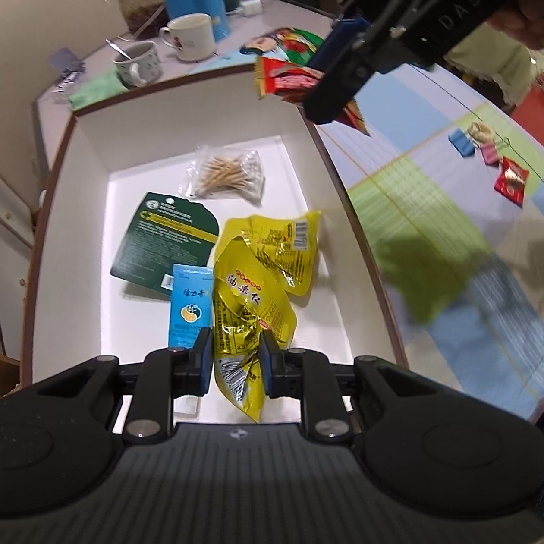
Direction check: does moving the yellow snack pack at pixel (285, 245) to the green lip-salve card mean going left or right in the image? left
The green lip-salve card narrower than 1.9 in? nope
